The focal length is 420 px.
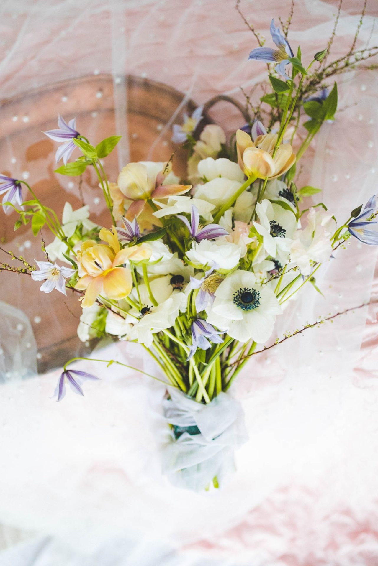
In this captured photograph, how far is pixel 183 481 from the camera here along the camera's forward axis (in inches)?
28.4

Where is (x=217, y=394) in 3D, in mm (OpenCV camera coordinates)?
(46, 177, 663)

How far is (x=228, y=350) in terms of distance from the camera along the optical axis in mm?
747

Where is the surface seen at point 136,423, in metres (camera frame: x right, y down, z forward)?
(-0.11, 0.28, 0.84)

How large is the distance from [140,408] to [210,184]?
1.66 feet

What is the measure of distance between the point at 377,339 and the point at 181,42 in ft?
2.12

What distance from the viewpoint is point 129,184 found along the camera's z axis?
1.64 ft

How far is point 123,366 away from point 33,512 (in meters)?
0.36

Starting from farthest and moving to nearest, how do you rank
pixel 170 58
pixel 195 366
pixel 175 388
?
pixel 170 58 → pixel 175 388 → pixel 195 366

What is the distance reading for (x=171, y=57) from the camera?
78cm

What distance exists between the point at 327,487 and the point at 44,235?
765 millimetres

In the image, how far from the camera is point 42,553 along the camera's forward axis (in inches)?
33.6

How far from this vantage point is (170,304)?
18.8 inches

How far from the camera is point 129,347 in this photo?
776 millimetres

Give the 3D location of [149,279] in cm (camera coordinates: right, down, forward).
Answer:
(-5, 0, 55)

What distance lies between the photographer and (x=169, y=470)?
718mm

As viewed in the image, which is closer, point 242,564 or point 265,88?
point 265,88

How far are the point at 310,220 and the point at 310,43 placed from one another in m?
0.42

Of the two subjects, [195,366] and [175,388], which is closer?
[195,366]

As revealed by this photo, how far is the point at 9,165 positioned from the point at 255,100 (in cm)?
46

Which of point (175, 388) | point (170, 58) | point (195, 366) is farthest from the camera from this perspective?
point (170, 58)

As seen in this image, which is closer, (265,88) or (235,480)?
(265,88)

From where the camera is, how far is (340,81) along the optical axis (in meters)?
0.71
